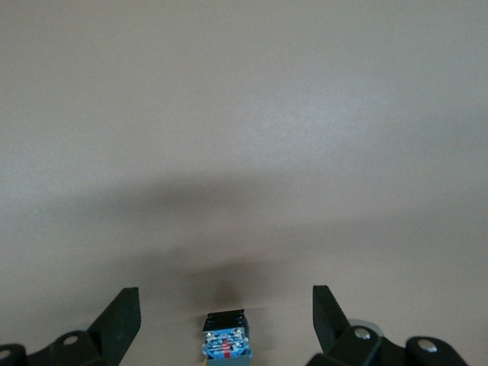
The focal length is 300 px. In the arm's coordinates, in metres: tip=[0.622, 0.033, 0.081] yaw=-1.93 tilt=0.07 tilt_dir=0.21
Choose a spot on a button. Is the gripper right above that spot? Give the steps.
Button: at (226, 354)
Going straight down, the gripper lands at: (235, 249)
Gap right in the picture ≈ -0.006 m
Gap up in the picture ≈ -0.074 m
Picture right, in the arm's axes = (cos(yaw), sin(yaw)) = (cos(-1.93), sin(-1.93)) = (-0.352, -0.936)
Picture up, in the arm's axes = (-sin(yaw), cos(yaw)) = (0.936, -0.352)
Move = gap right · picture right + gap up · picture up = -0.006 · (-0.352, -0.936) + (-0.074) · (0.936, -0.352) = (-0.067, 0.032) m
New position = tip + move = (0.622, 0.033) + (-0.067, 0.032) = (0.555, 0.065) m
Distance to move = √((-0.067)² + 0.032²) = 0.074 m
Lined up (within 0.02 m)? 0.074 ≥ 0.02, so no
